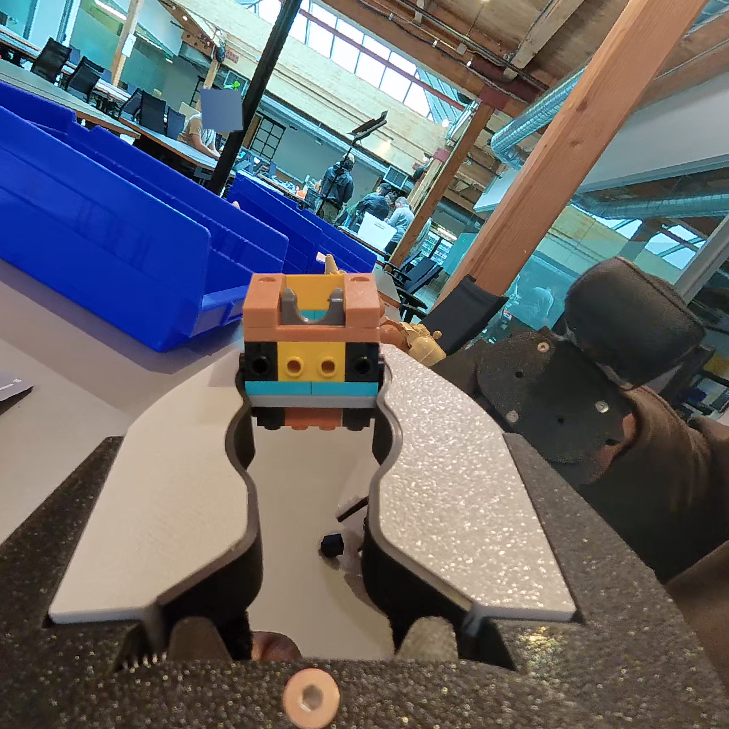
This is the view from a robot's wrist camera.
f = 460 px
**Tell me the distance from the camera to the spot at (587, 240).**
Around 5.04 m

**Tell me the distance from the camera to the spot at (560, 115).**
Around 1.75 m

**Tell me the distance from the camera to the spot at (180, 417).**
Around 0.09 m

**Tell me the distance from the camera to the spot at (25, 167).**
Around 0.30 m

